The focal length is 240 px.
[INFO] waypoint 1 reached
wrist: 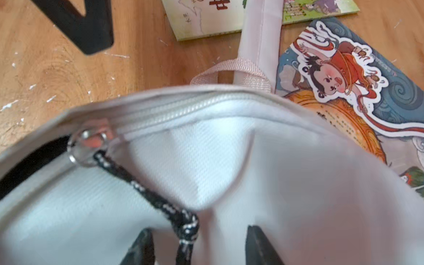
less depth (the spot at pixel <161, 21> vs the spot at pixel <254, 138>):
The spot at pixel <254, 138>.
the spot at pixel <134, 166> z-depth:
8.8 centimeters.
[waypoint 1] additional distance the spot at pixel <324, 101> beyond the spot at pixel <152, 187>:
14.4 centimeters.
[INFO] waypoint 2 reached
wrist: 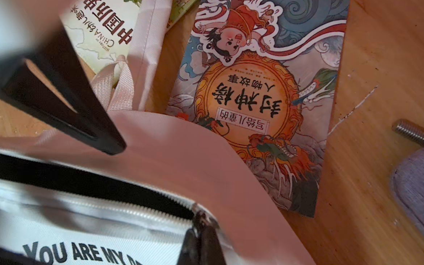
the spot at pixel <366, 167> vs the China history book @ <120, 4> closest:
The spot at pixel <366, 167>.
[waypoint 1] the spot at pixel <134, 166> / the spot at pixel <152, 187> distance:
1.0 centimeters.
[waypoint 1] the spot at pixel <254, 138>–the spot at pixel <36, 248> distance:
8.5 centimeters.
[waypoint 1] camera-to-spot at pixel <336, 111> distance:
23.4 centimeters.
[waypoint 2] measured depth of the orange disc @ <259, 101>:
26.9 centimeters.
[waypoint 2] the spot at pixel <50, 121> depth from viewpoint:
12.2 centimeters.
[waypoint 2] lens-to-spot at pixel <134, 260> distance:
16.8 centimeters.
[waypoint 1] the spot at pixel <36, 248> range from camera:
8.5 centimeters.
